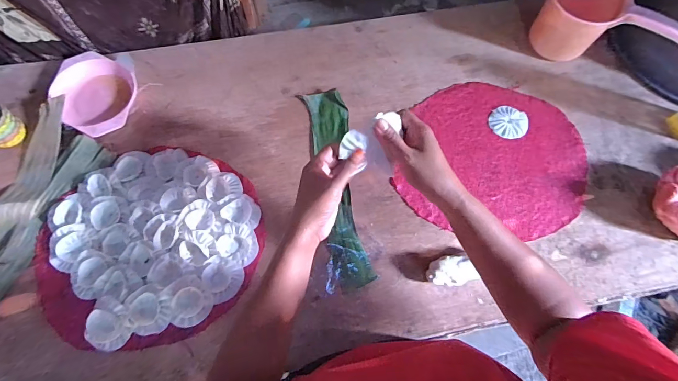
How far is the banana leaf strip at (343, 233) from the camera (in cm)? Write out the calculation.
Endpoints: (320, 91), (354, 288)
Real size: about 35.3 cm
Size in pixels = sqrt((354 - 320)^2 + (288 - 91)^2) = 200 px
Focal length: about 360 px
Distance from the camera = focal length * real size / size in pixels = 360 * 35.3 / 200 = 63.5 cm
